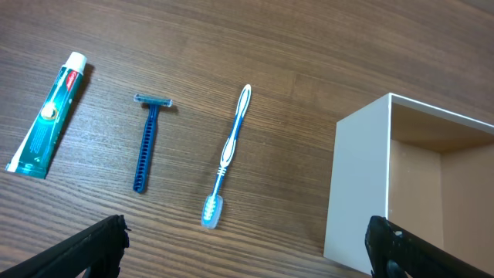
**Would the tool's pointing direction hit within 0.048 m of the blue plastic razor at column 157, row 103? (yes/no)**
no

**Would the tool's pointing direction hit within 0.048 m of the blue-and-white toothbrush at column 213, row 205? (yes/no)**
no

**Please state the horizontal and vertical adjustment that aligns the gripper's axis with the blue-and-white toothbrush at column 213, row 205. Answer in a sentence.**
It's 0.037 m to the left and 0.113 m down in the gripper's frame.

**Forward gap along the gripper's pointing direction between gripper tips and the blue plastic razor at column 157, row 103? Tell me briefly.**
Approx. 0.214 m.

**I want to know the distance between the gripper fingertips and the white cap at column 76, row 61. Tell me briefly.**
My estimate: 0.298 m.

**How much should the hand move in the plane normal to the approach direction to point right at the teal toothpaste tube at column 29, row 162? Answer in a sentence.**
Move the gripper 0.227 m to the left and 0.063 m down.

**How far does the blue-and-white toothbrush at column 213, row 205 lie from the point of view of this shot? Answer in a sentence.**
The camera is 0.276 m from the blue-and-white toothbrush at column 213, row 205.

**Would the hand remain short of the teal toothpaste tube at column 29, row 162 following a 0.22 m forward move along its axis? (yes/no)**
no

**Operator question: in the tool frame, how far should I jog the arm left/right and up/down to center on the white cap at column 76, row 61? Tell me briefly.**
Go 0.196 m to the left and 0.028 m up.

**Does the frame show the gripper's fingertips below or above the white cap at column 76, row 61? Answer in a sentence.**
The gripper's fingertips appear below the white cap at column 76, row 61 in the frame.

